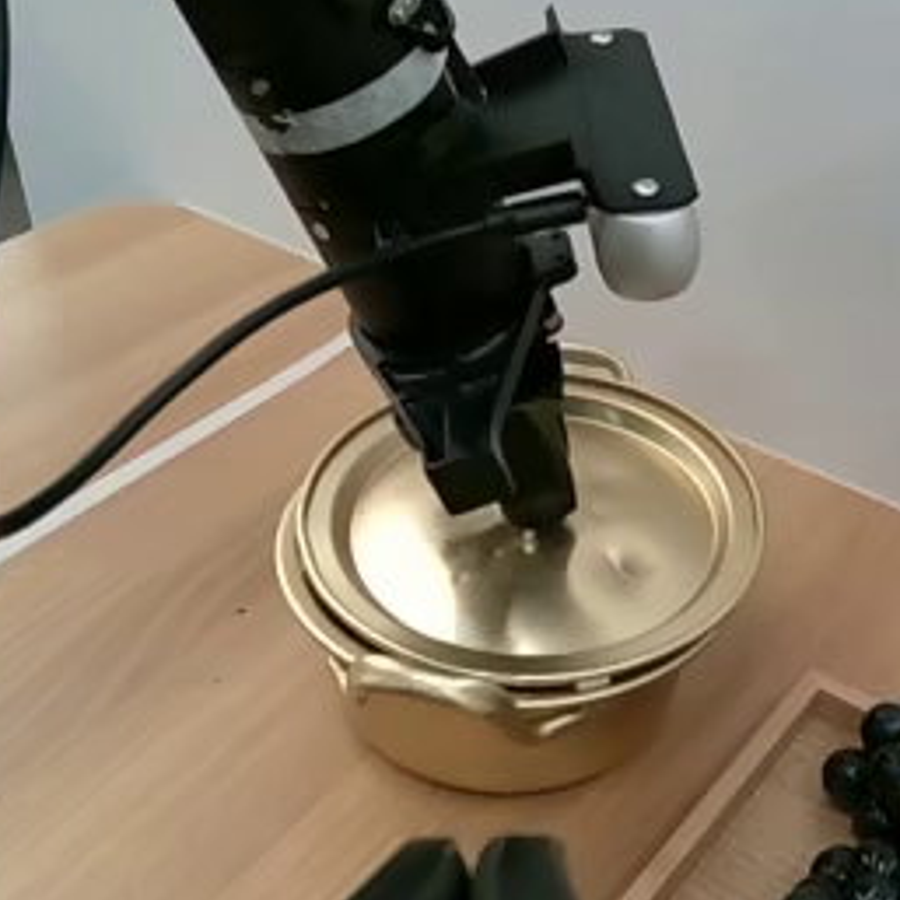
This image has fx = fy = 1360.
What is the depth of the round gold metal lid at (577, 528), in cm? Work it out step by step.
True size ~ 16.6 cm
Opposite edges: (310, 577), (757, 496)
Size in pixels = sqrt((757 - 310)**2 + (577 - 496)**2) = 454 px
Depth = focal length * true size / size in pixels = 1360 * 16.6 / 454 = 49.7 cm
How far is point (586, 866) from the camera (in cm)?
46.8
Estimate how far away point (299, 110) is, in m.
0.346
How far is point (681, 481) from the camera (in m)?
0.527
